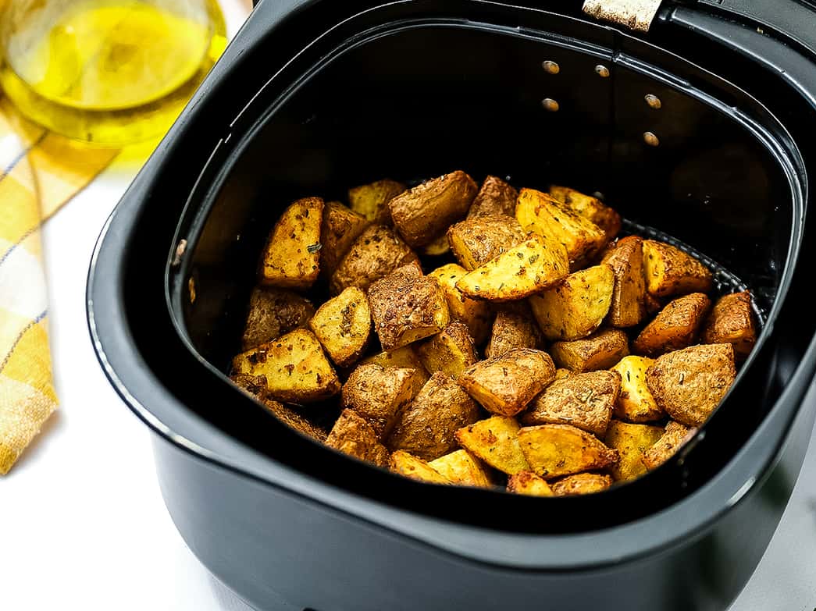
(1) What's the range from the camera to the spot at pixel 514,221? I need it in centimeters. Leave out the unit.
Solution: 69.9
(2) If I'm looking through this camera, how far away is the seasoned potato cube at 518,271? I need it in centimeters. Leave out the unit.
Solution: 65.4
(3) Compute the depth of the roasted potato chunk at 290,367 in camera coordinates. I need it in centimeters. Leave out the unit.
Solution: 66.1
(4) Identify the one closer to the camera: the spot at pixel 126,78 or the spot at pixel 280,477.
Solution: spot at pixel 280,477
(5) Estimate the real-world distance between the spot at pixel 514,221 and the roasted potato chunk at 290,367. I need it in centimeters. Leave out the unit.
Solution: 10.3
